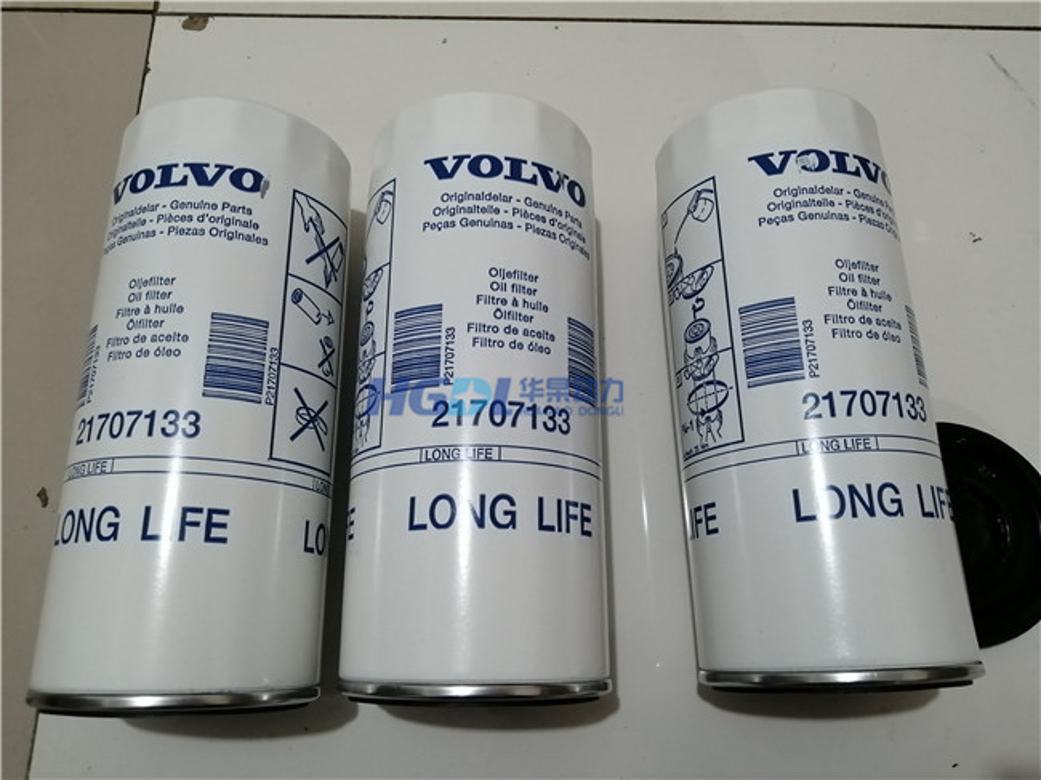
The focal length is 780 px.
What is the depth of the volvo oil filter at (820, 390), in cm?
36.4
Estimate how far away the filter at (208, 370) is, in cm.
35.8
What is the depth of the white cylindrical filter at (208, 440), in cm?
35.8
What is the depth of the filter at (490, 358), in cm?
36.6
